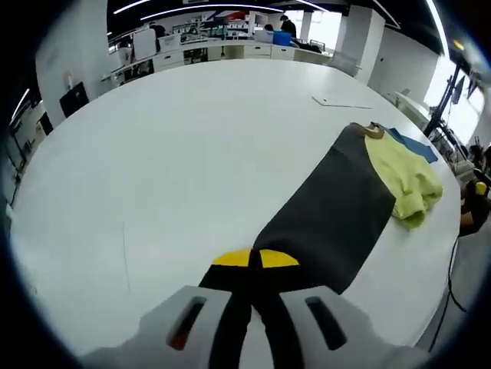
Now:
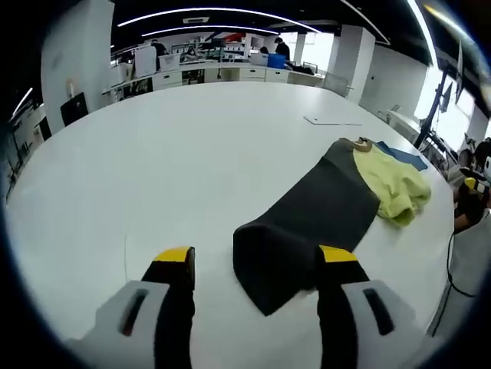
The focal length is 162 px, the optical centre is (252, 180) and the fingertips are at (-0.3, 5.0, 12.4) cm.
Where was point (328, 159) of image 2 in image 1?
[339, 149]
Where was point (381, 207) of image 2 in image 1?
[395, 205]
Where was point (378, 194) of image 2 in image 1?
[391, 190]
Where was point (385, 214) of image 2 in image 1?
[396, 213]
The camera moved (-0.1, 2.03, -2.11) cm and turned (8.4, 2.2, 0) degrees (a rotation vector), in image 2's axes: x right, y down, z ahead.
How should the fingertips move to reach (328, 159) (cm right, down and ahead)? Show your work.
Same point in image 1: (339, 149)
Lens distortion: too large to triangulate
Estimated depth: about 28.9 cm
Right of the camera: about 14.7 cm
Down from the camera: about -4.1 cm
From the fingertips = (right, down, depth) - fingertips = (14.7, -4.1, 28.9) - (-0.3, 5.0, 12.4) = (15.0, -9.1, 16.5) cm
Between the fingers? no
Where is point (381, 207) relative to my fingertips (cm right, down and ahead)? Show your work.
Same point in image 1: (395, 205)
Lens distortion: noticeable, but triangulation still works here
Without the rotation = (395, 205) rotated by (-8.4, -2.2, 0) degrees = (389, 229)
Shift in y = 229 - 207 = 22 px
Pixels from centre = 229 - 180 = 49 px
Depth = (focal length * move down - pixels from centre * move ahead) / shift = (162 * 2.03 - 49 * (-2.11)) / 22 = (328.86 - (-103.39)) / 22 = 432.25 / 22 = 19.6 cm
Right of the camera: about 20.6 cm
Down from the camera: about 4.3 cm
From the fingertips = (right, down, depth) - fingertips = (20.6, 4.3, 19.6) - (-0.3, 5.0, 12.4) = (20.9, -0.7, 7.2) cm
Between the fingers? no
